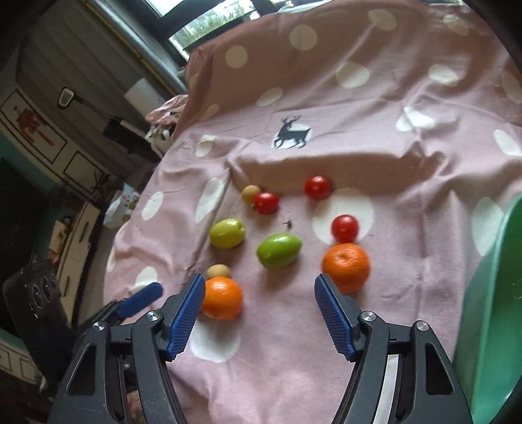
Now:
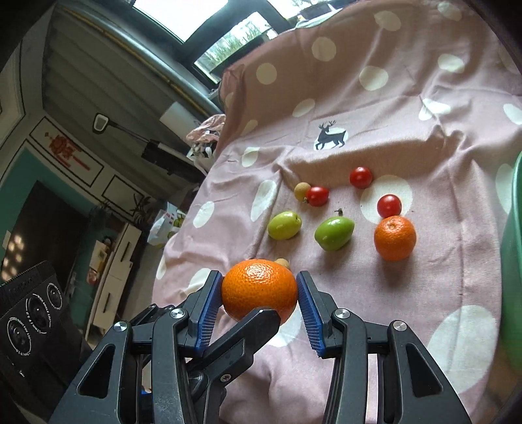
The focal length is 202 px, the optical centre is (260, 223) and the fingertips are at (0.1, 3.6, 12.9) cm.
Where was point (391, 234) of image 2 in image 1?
[341, 268]
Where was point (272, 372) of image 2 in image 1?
[210, 389]
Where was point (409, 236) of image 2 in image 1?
[361, 272]
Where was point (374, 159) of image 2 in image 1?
[335, 168]
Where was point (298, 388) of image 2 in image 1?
[235, 408]
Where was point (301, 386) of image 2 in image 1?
[238, 406]
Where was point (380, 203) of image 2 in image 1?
[335, 223]
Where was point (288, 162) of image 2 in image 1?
[239, 160]
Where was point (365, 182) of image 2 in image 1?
[322, 193]
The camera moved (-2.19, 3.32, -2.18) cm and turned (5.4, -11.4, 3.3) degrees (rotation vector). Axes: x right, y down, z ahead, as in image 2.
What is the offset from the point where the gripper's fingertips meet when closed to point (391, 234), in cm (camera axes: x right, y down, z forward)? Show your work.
In image 1: (341, 268)
Lens distortion: large, but it has little effect on this depth
Without the rotation = (341, 268) rotated by (-5.4, 11.4, -3.3) degrees = (399, 288)
Parallax in y = 288 − 234 = 54 px
Pixels from centre = 288 − 223 = 65 px
Depth = (focal length × move down − pixels from centre × move ahead) ÷ parallax = (202 × 3.32 − 65 × (-2.18)) ÷ 54 = (670.64 − (-141.7)) ÷ 54 = 812.34 ÷ 54 = 15.0 cm
Right of the camera ≈ 11.6 cm
Down from the camera ≈ 1.0 cm
Offset = (right, down, depth) − fingertips = (11.6, 1.0, 15.0) − (0.1, 3.6, 12.9) = (11.5, -2.6, 2.1) cm
Would the fingertips close on that exact spot? no
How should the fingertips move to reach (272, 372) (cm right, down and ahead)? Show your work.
In image 1: (210, 389)
Lens distortion: too large to triangulate
Depth ≈ 14.5 cm
Right of the camera ≈ 1.1 cm
Down from the camera ≈ 13.4 cm
Offset = (right, down, depth) − fingertips = (1.1, 13.4, 14.5) − (0.1, 3.6, 12.9) = (1.0, 9.8, 1.6) cm
Would the fingertips close on that exact spot? no
